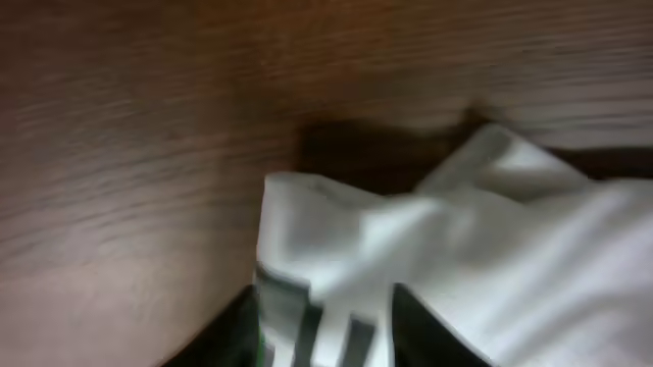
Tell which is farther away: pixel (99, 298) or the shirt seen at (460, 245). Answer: pixel (99, 298)
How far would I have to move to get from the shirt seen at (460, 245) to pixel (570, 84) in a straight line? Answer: 69 mm
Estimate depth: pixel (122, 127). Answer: 115 mm
